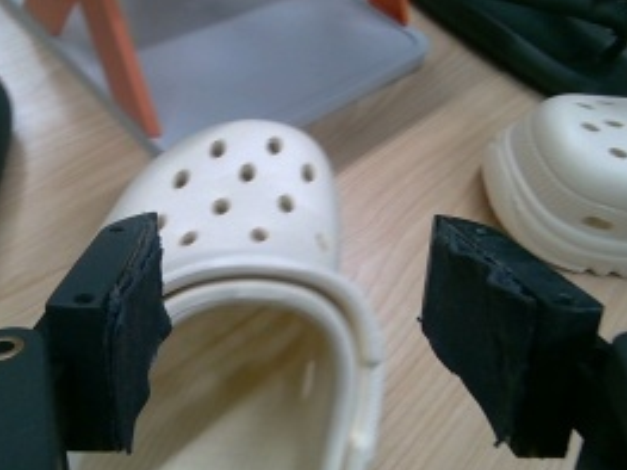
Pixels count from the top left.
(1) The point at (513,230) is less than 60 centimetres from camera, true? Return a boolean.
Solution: true
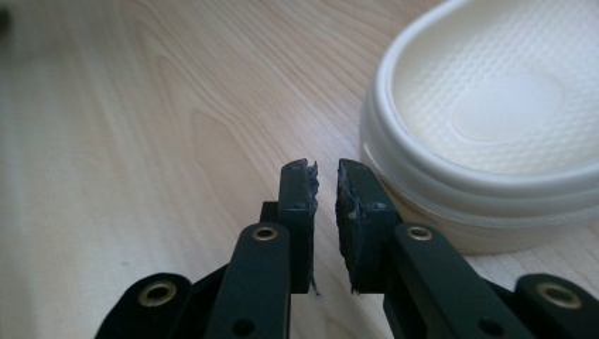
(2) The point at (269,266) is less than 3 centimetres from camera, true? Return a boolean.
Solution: false
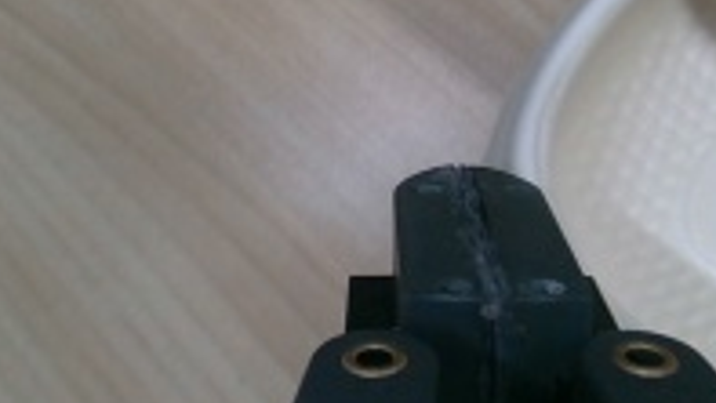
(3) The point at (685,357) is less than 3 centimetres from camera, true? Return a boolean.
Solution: false
